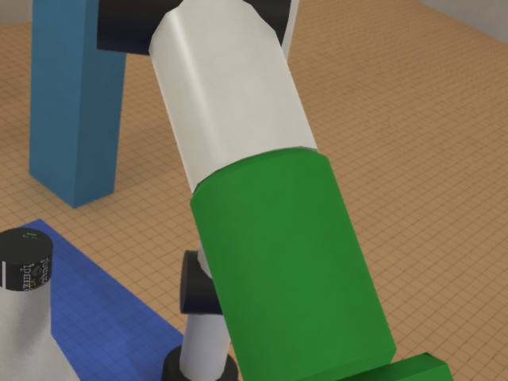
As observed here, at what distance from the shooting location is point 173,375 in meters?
0.69

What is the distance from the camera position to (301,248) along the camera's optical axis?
0.21 metres

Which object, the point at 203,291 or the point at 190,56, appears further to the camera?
the point at 203,291

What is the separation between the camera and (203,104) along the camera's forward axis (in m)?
0.23

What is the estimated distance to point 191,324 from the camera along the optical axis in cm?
66.3

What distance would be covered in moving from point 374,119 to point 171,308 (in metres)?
1.27

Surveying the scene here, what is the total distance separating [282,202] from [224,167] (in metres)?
0.02

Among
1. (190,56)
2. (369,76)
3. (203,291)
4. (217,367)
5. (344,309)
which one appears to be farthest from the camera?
(369,76)

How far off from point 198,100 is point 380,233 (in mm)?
1976

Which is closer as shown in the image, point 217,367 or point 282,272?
point 282,272

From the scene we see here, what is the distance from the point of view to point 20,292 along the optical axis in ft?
1.28

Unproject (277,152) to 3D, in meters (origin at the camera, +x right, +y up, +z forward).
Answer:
(0.007, 0.011, 0.219)

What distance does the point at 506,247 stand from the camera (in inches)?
87.20

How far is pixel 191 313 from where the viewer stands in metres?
0.64

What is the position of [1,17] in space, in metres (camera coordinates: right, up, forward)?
(-0.918, 0.632, 2.858)

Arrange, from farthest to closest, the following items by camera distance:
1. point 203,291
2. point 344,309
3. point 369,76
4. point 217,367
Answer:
point 369,76 > point 217,367 > point 203,291 > point 344,309

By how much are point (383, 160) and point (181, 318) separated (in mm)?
1036

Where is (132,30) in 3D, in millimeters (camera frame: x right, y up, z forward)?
(-37, 49, 238)

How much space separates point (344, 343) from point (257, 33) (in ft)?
0.31

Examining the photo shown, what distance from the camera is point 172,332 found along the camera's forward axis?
0.79 m

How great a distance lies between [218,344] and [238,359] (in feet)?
1.51

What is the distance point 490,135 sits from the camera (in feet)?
9.22
